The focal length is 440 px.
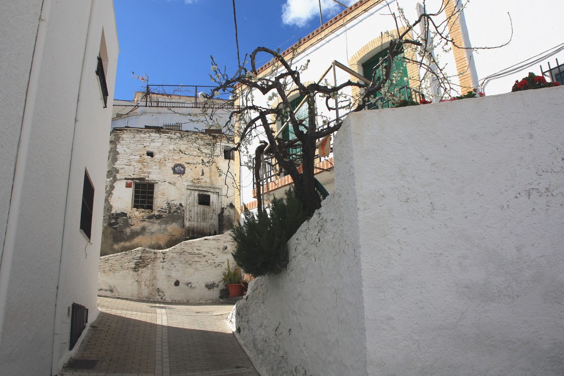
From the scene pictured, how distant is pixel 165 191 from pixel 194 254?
12.5ft

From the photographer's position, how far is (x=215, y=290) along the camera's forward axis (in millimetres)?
13078

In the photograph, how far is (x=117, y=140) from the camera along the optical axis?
53.8 ft

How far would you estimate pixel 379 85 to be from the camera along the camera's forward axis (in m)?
6.41

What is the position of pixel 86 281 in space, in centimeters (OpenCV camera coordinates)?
(-340, 163, 762)

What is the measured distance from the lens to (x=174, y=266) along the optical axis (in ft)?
42.3

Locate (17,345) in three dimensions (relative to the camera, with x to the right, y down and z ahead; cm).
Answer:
(-235, 140, 389)

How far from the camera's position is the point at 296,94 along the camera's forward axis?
11.6 m

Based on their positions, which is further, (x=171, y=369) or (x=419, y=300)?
(x=171, y=369)

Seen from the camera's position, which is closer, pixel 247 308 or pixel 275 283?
pixel 275 283

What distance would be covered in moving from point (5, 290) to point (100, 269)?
912 centimetres

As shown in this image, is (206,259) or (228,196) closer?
(206,259)

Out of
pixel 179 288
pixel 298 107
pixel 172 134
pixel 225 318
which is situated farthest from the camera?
pixel 172 134

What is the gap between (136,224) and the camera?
15375mm

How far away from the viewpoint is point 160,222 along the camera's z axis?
51.6 feet

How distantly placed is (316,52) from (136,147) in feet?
27.6

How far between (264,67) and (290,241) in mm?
7607

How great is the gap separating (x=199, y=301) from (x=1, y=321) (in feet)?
31.7

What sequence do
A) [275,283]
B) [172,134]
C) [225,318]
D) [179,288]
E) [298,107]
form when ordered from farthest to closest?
1. [172,134]
2. [179,288]
3. [225,318]
4. [298,107]
5. [275,283]

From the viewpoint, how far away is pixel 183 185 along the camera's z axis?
1652cm

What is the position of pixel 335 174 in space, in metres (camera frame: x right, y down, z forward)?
(0.52, -0.13, 4.29)

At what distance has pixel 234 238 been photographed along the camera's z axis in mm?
6723

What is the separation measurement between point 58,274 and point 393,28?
8020 mm
